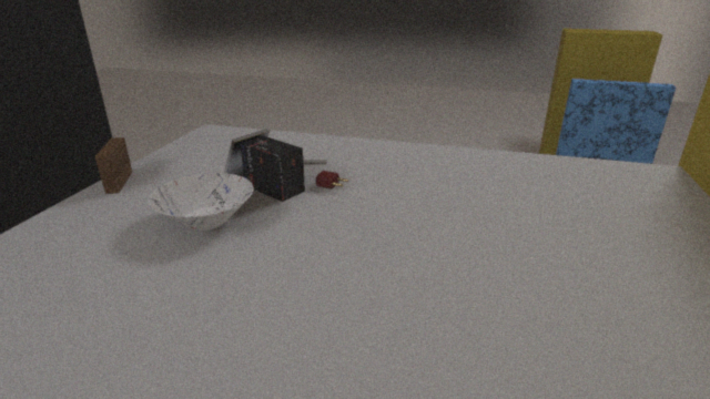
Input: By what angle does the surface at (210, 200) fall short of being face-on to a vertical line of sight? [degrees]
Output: 45
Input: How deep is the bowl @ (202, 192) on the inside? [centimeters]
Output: 3.6
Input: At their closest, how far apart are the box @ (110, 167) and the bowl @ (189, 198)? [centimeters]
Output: 11.4
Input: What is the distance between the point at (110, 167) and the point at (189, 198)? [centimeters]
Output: 14.3
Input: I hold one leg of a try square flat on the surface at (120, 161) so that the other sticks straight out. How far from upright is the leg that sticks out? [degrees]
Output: 90
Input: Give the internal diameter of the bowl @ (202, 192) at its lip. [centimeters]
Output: 12.7
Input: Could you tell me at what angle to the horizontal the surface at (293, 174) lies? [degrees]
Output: 90
